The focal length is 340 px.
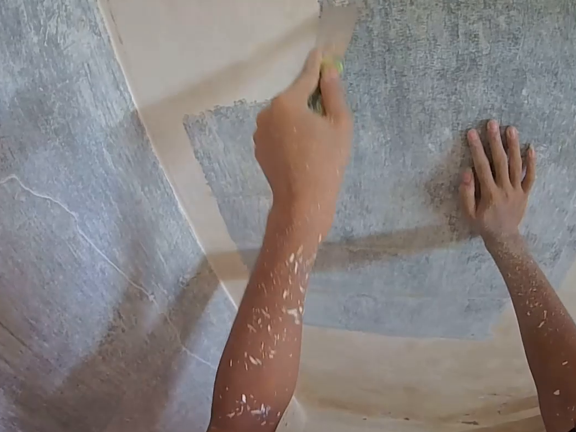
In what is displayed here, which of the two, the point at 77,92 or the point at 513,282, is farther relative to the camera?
the point at 77,92

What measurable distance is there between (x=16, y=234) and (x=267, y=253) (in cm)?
32.7

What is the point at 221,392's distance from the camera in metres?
0.291

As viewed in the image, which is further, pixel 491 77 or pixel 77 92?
pixel 77 92

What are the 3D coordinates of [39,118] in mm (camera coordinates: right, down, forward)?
(-324, -128, 339)

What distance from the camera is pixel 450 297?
0.569m

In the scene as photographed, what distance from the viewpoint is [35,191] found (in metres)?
0.347

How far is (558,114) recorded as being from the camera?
0.972 feet

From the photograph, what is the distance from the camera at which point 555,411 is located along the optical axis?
217 mm

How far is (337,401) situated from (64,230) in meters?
1.145

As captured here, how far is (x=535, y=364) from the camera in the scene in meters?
0.276

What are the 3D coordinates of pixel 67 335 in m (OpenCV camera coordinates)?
(-0.323, 0.169, 0.393)

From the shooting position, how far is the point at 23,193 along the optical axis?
329mm

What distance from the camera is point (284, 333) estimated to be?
0.927 ft

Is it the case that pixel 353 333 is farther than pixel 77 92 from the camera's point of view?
Yes

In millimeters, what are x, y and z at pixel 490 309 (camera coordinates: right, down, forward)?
(397, 183, 562)

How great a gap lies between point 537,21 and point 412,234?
36.1 centimetres

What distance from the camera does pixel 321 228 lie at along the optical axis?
0.264 m

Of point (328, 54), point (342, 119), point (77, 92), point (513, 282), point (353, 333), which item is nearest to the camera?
point (342, 119)

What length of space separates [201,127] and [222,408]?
388mm

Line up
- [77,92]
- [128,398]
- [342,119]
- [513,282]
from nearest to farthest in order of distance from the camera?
[342,119], [513,282], [77,92], [128,398]

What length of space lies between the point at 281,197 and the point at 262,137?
0.053 metres

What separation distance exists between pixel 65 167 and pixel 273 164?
31.6 centimetres
